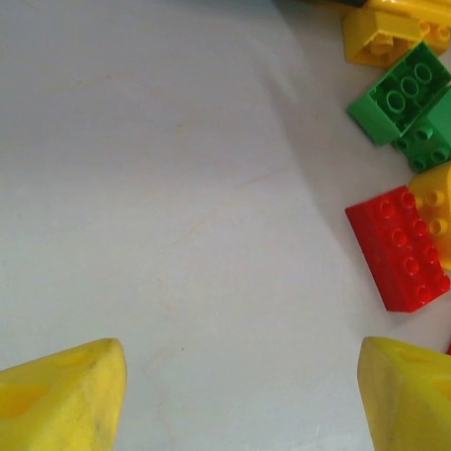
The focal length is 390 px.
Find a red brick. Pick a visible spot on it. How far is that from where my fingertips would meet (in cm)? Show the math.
Where the fingertips would meet: pixel (241, 357), depth: about 9.4 cm
Red brick: pixel (400, 247), depth: about 20.4 cm
Forward = object depth - fingertip depth = 20.4 - 9.4 = 11.0 cm
Right of the fingertips: about 8.6 cm
Down from the fingertips: about -1.7 cm
Distance = sqrt(forward^2 + right^2 + down^2) = sqrt(11.0^2 + 8.6^2 + (-1.7)^2) = 14.1 cm
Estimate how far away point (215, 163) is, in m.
0.20
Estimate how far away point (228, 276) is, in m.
0.19
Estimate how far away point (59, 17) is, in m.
0.19
